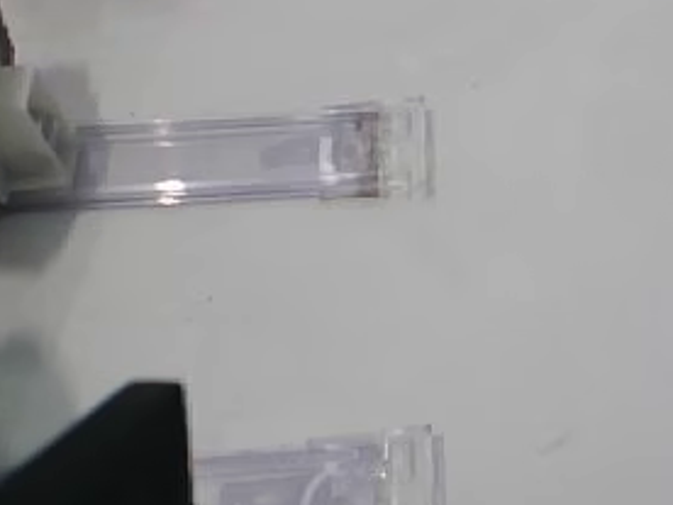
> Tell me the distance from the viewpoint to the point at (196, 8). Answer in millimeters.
423 mm.
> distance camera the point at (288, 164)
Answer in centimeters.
37.8 cm.
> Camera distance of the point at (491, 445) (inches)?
12.4 in.
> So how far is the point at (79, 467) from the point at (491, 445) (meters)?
0.224 m.
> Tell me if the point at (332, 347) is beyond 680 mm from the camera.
No.
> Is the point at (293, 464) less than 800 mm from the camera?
Yes.
